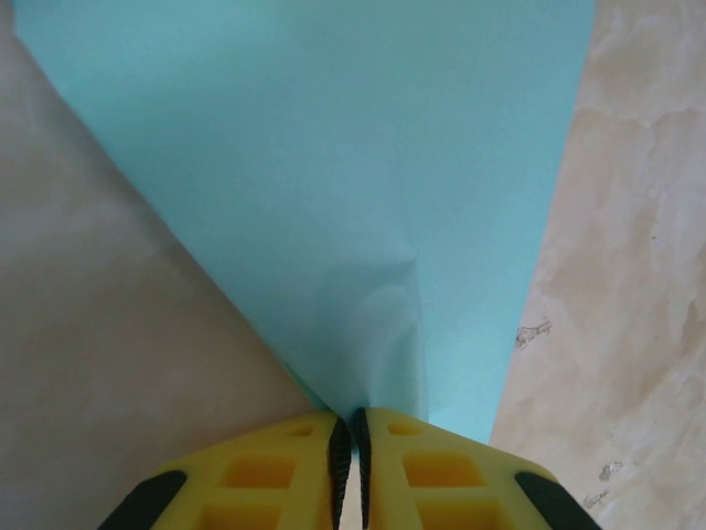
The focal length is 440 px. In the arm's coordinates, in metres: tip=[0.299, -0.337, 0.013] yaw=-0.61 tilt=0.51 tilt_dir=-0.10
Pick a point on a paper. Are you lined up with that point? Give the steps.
Paper: pixel (331, 166)
Where the gripper would land: (349, 427)
Error right in the picture ≈ -0.004 m
Error up in the picture ≈ 0.055 m
Picture right, in the arm's axes = (cos(yaw), sin(yaw)) = (cos(-0.61), sin(-0.61)) = (0.820, -0.573)
Picture up, in the arm's axes = (-sin(yaw), cos(yaw)) = (0.573, 0.820)
Move = error right * picture right + error up * picture up = -0.004 * (0.820, -0.573) + 0.055 * (0.573, 0.820) = (0.028, 0.047) m
Target = tip + move = (0.299, -0.337) + (0.028, 0.047) = (0.327, -0.290) m
Length of the move = sqrt(0.028^2 + 0.047^2) = 0.055 m
Lined up (within 0.02 m)? 0.055 >= 0.02, so no
